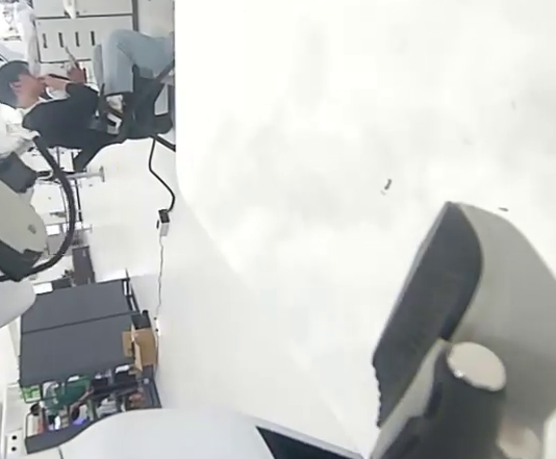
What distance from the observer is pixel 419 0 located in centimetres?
24.8

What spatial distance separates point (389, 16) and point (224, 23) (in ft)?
0.809

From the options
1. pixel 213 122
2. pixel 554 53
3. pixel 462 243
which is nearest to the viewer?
pixel 462 243

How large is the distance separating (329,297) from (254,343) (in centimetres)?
211.9

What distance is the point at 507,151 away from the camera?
0.221 metres

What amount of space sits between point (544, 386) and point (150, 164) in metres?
3.711

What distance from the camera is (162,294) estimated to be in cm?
415.0

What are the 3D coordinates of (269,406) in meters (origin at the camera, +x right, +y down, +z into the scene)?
(-0.073, 0.851, 2.337)

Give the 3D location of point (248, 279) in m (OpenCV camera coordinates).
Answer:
(-0.038, 0.052, 0.504)

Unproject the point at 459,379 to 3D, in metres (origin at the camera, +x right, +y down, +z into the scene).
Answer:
(0.026, 0.023, 0.080)

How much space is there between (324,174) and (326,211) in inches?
1.08

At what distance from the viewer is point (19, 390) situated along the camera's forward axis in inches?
173.20

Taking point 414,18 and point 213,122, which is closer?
point 414,18

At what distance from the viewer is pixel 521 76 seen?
0.210 metres

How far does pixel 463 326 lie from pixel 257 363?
7.904ft

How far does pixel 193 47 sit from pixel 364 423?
44.7 cm

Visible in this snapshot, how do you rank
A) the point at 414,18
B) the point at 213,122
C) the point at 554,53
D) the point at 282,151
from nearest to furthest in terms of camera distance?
the point at 554,53, the point at 414,18, the point at 282,151, the point at 213,122

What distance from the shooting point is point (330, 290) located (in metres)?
0.363

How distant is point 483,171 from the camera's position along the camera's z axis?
9.18 inches

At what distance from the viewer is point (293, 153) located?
380 mm

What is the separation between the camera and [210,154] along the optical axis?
1.816 ft

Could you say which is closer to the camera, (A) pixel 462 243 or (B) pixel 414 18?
(A) pixel 462 243
